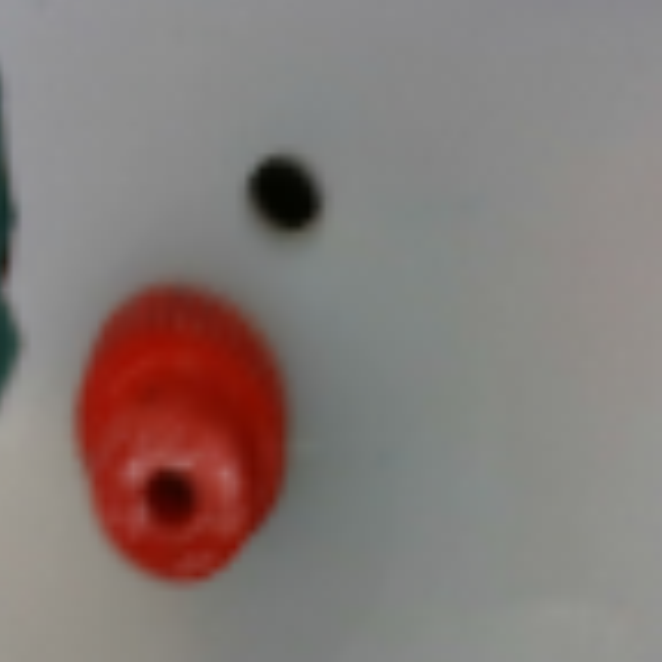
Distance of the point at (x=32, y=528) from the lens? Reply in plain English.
Approximately 35.1 cm.
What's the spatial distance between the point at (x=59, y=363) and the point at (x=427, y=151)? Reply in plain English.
Best guess: 19.8 cm.
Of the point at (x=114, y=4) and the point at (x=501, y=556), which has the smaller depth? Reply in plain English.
The point at (x=114, y=4), it seems.
